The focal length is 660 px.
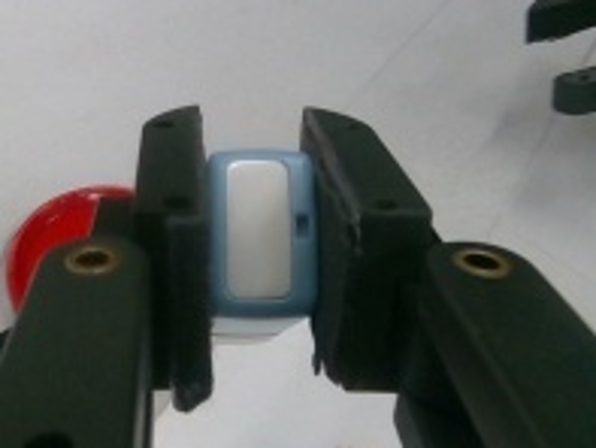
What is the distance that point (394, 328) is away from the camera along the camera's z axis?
0.092 meters

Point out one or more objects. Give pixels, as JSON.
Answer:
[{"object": "red dish", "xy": [37, 243]}]

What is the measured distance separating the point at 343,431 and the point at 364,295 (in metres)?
0.156

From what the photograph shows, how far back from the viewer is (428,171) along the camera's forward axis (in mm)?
333

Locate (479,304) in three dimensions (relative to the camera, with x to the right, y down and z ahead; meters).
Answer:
(0.019, 0.009, 0.075)

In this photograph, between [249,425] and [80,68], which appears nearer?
[249,425]

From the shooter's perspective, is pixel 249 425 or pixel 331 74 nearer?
pixel 249 425

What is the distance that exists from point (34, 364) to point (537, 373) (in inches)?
1.86

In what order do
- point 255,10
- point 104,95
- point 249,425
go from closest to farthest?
1. point 249,425
2. point 104,95
3. point 255,10

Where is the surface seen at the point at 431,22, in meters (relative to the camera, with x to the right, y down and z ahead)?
(0.080, -0.125, 0.422)

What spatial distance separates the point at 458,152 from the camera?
13.71 inches

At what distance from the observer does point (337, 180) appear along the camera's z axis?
96 millimetres

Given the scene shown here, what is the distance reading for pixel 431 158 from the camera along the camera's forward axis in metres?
0.339

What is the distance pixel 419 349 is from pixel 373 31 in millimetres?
340

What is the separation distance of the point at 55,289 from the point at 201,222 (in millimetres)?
21

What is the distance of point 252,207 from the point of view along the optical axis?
0.332 feet

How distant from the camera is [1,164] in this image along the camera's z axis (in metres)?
0.260

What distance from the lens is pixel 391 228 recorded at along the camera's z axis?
0.284 ft
